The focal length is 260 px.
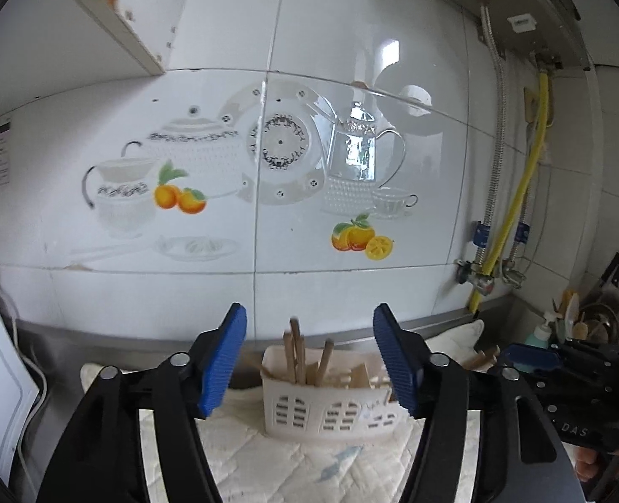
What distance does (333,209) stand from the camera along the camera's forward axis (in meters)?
0.330

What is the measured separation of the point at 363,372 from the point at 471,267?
0.931ft

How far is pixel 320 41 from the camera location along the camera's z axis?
0.247 metres

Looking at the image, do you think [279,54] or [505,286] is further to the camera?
[505,286]

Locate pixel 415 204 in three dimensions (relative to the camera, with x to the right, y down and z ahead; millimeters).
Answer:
(159, -69, 363)

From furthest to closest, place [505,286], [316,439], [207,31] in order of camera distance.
[505,286]
[316,439]
[207,31]

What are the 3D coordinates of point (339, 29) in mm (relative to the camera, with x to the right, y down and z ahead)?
(40, -288, 245)

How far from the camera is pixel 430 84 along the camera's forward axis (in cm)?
30.2

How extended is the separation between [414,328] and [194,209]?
0.404 m

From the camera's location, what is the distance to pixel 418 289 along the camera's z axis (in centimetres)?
42.4

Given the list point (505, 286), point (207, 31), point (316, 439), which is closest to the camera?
point (207, 31)

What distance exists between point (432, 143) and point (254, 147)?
26.0 cm

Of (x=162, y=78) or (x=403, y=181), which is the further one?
(x=403, y=181)

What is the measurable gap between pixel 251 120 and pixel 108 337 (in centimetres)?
37.3

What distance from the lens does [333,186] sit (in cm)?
31.9

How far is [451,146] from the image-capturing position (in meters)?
0.347

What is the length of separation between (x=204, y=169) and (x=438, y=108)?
13.61 inches

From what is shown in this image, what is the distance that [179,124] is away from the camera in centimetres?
24.2

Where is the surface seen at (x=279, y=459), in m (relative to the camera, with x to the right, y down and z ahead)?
(-0.041, 0.286, 0.270)

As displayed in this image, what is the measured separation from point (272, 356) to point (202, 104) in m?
0.313

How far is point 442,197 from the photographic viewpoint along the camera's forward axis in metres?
0.374

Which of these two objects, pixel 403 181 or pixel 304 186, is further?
pixel 403 181

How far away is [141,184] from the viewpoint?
9.88 inches
